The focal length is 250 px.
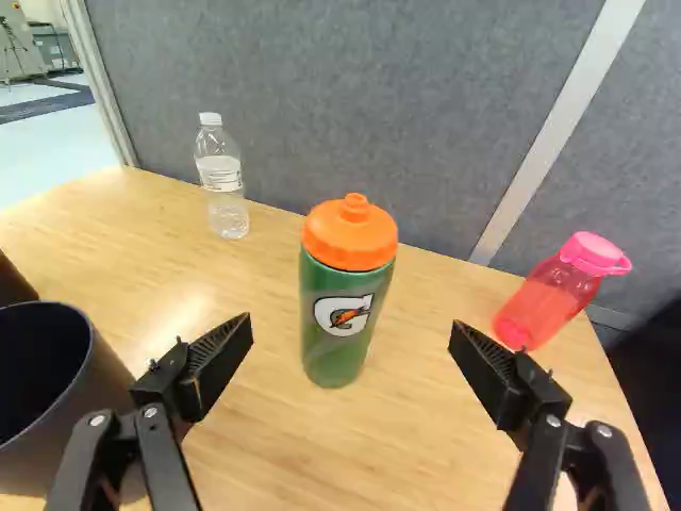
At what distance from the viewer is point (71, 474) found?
0.08 metres

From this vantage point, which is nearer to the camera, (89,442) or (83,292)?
(89,442)

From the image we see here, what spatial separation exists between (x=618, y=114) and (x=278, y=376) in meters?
0.56

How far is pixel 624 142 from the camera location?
0.34 m

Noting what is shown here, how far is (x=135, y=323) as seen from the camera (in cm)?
32.5

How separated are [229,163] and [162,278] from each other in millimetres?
201

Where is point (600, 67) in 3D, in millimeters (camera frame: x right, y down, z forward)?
(320, -252, 307)

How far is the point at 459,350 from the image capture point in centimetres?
17.2

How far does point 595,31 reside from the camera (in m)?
0.29

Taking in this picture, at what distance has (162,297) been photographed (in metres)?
0.36

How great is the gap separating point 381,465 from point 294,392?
11.3 centimetres

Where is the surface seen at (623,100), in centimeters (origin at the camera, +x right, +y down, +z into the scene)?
(36.2, -21.9, 31.9)

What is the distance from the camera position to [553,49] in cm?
31.3

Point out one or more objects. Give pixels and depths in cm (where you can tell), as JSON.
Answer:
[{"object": "orange lid", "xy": [350, 236], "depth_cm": 16.6}, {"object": "see-through pink bottle", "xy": [543, 310]}]

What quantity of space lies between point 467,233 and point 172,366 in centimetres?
50.6

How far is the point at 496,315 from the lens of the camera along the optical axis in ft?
1.27

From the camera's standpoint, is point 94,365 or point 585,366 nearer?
point 94,365

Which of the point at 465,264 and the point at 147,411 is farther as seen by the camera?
the point at 465,264
